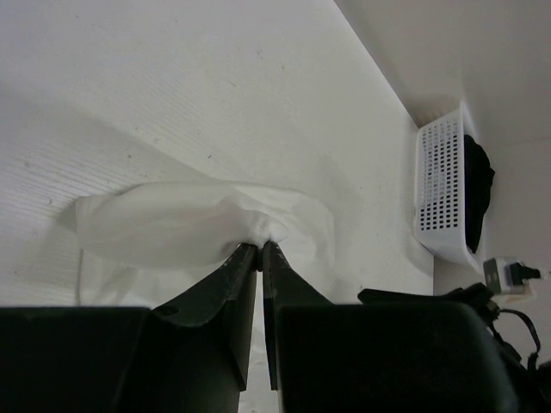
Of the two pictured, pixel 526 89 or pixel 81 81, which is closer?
pixel 81 81

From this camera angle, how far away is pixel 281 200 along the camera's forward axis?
390 mm

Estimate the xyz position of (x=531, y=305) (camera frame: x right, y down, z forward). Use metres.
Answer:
(0.564, 0.204, 0.714)

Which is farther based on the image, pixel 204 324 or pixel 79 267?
pixel 79 267

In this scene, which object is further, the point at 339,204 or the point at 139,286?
the point at 339,204

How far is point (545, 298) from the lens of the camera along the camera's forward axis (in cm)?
70.4

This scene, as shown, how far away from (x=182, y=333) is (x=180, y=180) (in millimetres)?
256

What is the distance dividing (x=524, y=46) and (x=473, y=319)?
2.482 ft

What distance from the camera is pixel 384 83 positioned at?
664mm

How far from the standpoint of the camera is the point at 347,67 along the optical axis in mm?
546

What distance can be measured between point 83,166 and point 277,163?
213 millimetres

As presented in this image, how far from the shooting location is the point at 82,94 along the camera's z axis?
233 millimetres

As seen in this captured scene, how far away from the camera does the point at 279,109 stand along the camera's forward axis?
0.401 m

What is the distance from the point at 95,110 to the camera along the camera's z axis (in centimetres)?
23.9

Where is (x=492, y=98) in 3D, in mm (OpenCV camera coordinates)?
(477, -241, 710)

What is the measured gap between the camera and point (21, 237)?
20.0cm

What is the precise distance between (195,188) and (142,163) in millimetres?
51

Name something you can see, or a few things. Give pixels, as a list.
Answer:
- white fabric [199, 227]
